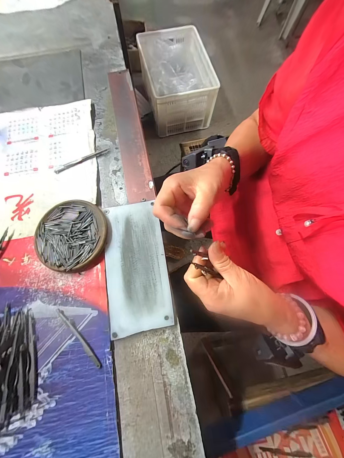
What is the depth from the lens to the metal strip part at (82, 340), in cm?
26.1
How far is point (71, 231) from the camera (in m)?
0.28
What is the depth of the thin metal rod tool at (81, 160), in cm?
33.6
